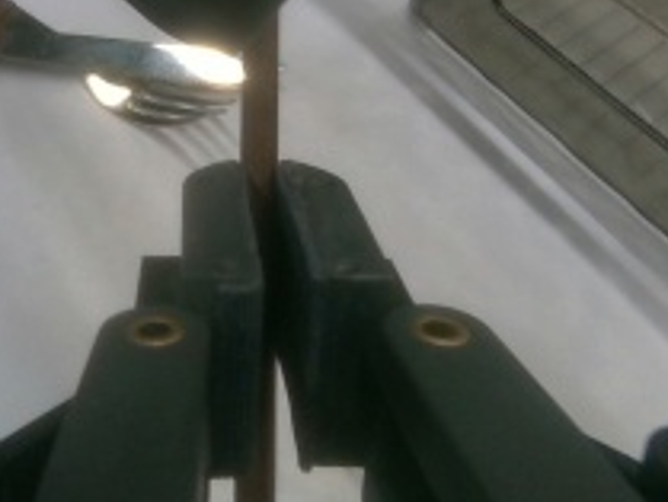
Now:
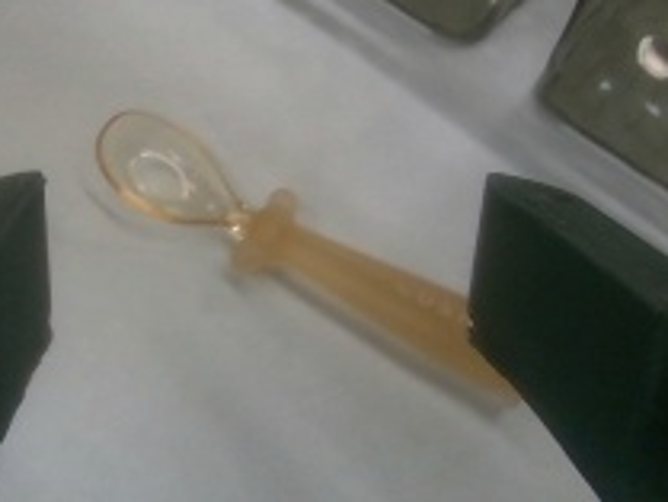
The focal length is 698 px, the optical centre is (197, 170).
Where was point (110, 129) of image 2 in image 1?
hidden
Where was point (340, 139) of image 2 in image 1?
[603, 408]
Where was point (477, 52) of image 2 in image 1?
out of view
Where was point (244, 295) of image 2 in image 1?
out of view
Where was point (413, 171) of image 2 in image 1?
out of view
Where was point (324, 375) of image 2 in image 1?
out of view
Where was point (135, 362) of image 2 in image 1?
out of view
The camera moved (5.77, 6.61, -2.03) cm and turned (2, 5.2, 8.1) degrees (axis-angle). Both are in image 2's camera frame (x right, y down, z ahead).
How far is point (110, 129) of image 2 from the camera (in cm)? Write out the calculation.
Match in image 1: hidden, so can't triangulate
Estimated depth ≈ 22.3 cm
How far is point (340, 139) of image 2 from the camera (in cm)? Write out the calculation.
Match in image 1: (603, 408)
Lens distortion: small
Without the rotation = (603, 408) rotated by (-2, -5.2, -8.1) degrees = (556, 370)
Parallax in y = 370 - 139 = 231 px
Pixels from centre = 370 - 170 = 200 px
Depth = (focal length · move down - pixels from centre · move ahead) / parallax = (698 · 6.61 - 200 · (-2.03)) / 231 = (4613.78 - (-406)) / 231 = 5019.78 / 231 = 21.7 cm
